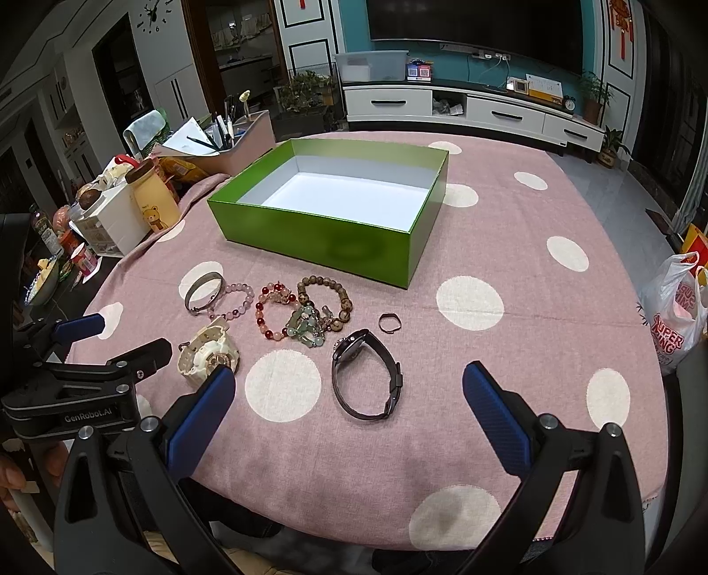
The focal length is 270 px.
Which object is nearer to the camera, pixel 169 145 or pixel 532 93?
pixel 169 145

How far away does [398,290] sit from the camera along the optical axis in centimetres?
28.0

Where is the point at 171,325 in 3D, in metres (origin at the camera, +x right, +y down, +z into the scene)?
(-0.222, 0.047, 0.283)

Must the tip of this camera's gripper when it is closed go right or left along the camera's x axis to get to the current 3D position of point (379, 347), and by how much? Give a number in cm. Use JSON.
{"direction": "right", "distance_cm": 2.3}

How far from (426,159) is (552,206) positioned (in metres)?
0.235

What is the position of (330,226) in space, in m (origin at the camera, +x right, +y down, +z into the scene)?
(-0.019, -0.058, 0.256)

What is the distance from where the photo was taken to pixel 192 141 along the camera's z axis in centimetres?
43.1

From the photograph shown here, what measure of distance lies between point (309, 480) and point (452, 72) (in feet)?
7.645

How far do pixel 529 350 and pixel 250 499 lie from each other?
281 mm

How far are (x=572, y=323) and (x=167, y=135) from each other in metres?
0.943

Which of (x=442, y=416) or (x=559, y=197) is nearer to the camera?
(x=442, y=416)

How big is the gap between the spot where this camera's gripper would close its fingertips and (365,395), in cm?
10.1

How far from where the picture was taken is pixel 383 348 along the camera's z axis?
219mm

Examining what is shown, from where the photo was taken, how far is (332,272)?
1.007 feet

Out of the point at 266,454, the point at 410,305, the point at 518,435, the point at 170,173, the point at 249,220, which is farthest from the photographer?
the point at 170,173

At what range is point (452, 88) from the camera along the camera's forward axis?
134.8 cm

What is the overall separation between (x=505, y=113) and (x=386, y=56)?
0.880 meters

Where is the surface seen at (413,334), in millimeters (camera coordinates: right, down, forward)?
(58, 43, 245)

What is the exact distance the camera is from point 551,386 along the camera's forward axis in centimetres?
18.7

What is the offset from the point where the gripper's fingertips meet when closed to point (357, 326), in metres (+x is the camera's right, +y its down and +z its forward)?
(0.006, 0.000, 0.129)

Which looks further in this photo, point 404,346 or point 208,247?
point 208,247

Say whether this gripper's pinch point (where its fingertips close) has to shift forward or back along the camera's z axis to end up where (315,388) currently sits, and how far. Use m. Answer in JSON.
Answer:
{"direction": "forward", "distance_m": 0.093}

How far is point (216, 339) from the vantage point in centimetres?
25.8

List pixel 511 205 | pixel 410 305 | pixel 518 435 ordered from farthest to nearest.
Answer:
pixel 511 205 > pixel 410 305 > pixel 518 435

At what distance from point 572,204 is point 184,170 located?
2.530 feet

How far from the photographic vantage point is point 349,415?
20.4 centimetres

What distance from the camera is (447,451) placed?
0.174 metres
